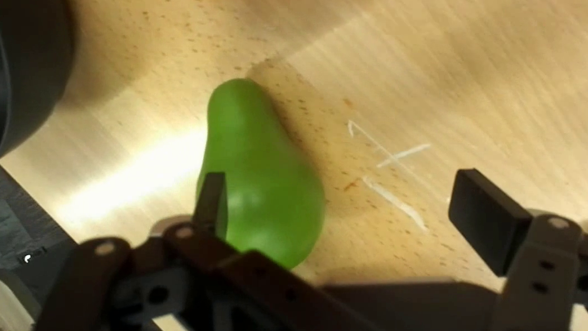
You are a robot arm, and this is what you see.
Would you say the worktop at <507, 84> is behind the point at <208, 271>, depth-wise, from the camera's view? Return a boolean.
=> True
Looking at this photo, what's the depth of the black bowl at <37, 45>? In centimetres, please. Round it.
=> 21 cm
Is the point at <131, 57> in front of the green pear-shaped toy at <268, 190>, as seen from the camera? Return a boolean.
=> False
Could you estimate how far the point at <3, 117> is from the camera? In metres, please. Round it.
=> 0.28 m
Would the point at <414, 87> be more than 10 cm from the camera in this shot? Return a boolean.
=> True
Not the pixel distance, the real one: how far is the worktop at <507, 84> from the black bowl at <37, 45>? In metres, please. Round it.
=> 0.23 m
